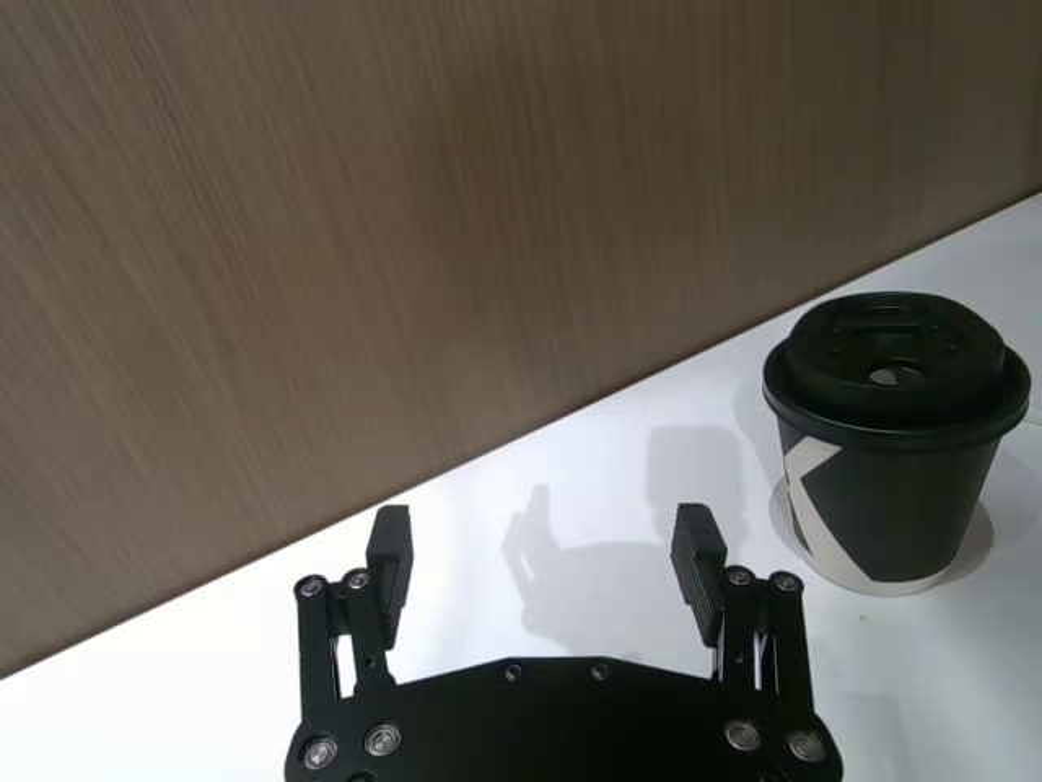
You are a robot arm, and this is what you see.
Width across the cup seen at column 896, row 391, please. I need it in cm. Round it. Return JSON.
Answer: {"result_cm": 9}
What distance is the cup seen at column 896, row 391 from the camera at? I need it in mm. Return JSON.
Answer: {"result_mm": 211}
